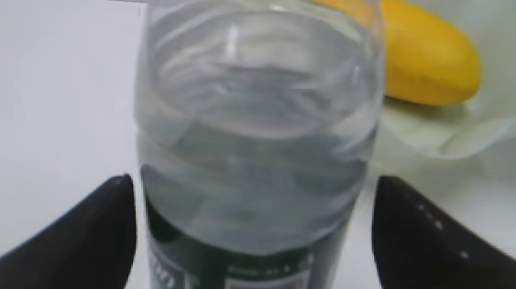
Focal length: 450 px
**Question:** Which way should the mango slide to reach the farther side edge of the photo, right or left?
a) right
b) left
**Answer:** b

**Question:** Scanning the image from right to left, would you reach the mango after or before the gripper?
a) before
b) after
**Answer:** a

